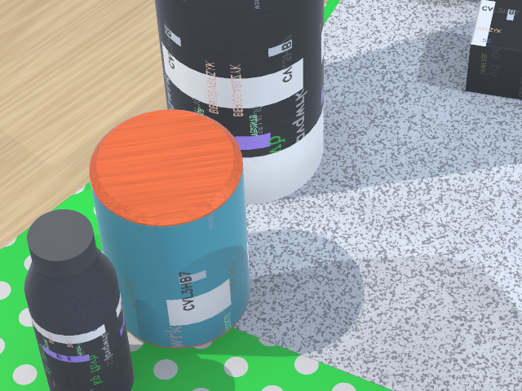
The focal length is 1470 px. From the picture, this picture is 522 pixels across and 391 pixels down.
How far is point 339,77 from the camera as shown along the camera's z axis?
0.89m

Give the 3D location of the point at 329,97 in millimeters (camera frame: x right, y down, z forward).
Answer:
(41, -59, 876)

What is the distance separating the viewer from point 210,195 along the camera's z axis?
686mm

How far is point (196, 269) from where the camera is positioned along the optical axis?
27.96 inches

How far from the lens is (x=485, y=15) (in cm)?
85.9

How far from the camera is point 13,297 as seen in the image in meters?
0.79

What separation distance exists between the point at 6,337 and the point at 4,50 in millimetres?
1541

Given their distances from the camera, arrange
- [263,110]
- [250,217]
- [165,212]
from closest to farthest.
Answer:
[165,212] < [263,110] < [250,217]

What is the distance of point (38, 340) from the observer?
0.70 meters

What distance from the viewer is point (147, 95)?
86.18 inches

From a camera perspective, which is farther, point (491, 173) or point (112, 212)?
point (491, 173)

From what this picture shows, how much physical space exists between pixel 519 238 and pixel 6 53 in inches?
61.69

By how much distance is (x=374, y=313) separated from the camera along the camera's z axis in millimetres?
774

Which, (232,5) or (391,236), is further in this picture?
(391,236)

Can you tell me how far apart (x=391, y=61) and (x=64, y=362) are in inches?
12.01

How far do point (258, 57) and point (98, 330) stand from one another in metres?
0.16

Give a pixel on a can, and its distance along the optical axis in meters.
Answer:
(174, 225), 0.681 meters

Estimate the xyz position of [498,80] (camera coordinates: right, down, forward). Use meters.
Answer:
(0.140, -0.068, 0.862)
